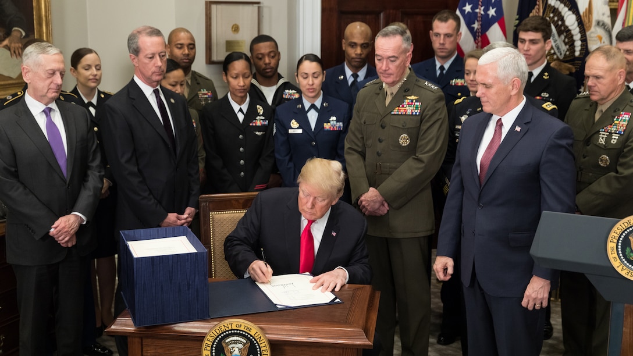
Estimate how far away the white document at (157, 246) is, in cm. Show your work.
Opposite edges: (129, 250), (191, 243)
Actual size ≈ 20.6 cm
Size in the image = sqrt((191 - 129)^2 + (250 - 243)^2) = 62 px
Focal length ≈ 630 px
Depth = focal length * actual size / size in the image = 630 * 20.6 / 62 = 209.3 cm
